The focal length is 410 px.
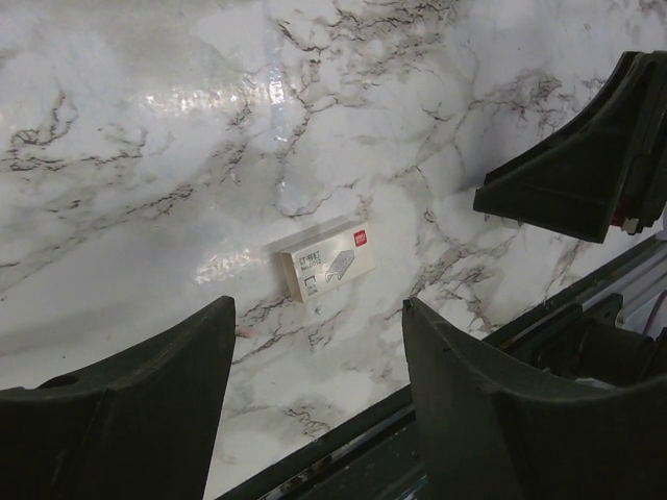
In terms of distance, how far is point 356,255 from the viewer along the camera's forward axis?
241mm

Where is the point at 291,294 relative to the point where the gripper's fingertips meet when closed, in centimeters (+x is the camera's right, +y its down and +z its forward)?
(-2.0, 0.4, 8.9)

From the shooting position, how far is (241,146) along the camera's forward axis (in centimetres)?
20.7

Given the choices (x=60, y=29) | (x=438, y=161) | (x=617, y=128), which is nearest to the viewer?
(x=60, y=29)

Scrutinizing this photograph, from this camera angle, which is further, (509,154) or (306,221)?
(509,154)

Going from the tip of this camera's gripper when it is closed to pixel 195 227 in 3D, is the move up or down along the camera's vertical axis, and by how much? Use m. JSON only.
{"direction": "up", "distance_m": 0.032}

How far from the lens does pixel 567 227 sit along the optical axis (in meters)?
0.252

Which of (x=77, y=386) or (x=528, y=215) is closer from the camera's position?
(x=77, y=386)

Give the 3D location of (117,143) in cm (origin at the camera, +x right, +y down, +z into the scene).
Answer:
(-9.4, -4.8, 17.4)

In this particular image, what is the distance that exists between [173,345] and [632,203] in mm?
258

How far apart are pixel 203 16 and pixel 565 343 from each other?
44.5cm

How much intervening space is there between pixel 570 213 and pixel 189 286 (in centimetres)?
22.5

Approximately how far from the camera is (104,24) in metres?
0.165

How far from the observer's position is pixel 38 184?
0.528 feet

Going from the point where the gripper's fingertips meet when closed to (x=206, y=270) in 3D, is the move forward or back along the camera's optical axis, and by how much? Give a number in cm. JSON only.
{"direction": "forward", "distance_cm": 5.7}

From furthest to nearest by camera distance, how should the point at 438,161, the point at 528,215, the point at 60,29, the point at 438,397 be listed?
the point at 438,161 > the point at 528,215 > the point at 60,29 > the point at 438,397

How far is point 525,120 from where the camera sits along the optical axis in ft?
1.139

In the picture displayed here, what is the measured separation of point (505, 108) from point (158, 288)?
29.2 cm

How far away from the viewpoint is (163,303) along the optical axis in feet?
0.644

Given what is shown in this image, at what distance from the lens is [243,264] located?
0.714 ft

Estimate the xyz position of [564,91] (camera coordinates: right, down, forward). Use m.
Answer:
(0.212, -0.152, 0.375)

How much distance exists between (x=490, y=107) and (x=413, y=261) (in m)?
0.138

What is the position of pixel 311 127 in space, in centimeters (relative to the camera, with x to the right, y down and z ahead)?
(-1.4, -7.1, 22.8)

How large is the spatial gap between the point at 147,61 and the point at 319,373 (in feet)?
0.635

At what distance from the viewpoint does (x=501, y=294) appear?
14.43 inches

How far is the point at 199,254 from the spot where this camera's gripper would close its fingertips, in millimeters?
84

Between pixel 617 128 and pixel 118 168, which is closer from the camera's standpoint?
pixel 118 168
